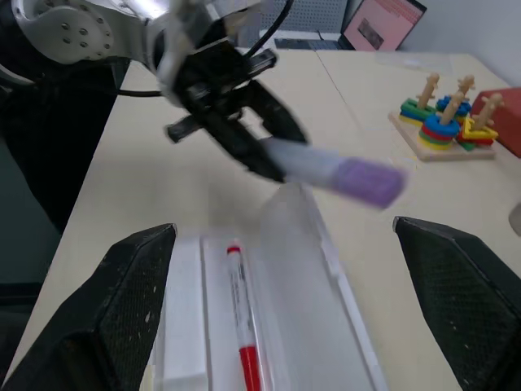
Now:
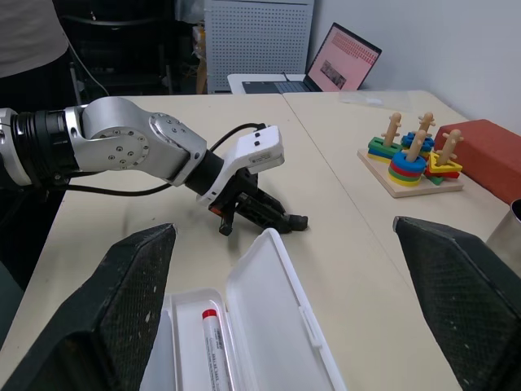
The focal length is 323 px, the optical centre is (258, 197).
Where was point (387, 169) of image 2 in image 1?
[417, 131]
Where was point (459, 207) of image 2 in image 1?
[489, 175]
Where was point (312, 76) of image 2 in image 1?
[347, 35]
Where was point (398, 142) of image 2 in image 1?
[433, 105]
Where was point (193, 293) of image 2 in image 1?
[219, 232]
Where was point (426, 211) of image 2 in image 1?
[453, 176]
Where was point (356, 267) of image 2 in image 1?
[377, 223]
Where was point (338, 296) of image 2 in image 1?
[356, 247]
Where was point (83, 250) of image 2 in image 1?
[118, 187]
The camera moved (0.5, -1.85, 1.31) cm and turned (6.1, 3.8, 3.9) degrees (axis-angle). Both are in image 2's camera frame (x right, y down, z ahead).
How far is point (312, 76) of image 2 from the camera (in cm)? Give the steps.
Match in image 1: (347, 35)
Lens distortion: small
Corrected for the turn = (347, 35) rotated by (-6.1, -3.8, -3.9) degrees = (311, 73)
Shift in y = 73 - 76 = -3 px, too small to triangulate
Depth by eye ≈ 131.1 cm
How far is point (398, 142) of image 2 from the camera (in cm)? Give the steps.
Match in image 1: (433, 105)
Lens distortion: small
Corrected for the turn = (433, 105) rotated by (-6.1, -3.8, -3.9) degrees = (397, 133)
Shift in y = 133 - 142 = -9 px, too small to triangulate
Depth by eye ≈ 61.0 cm
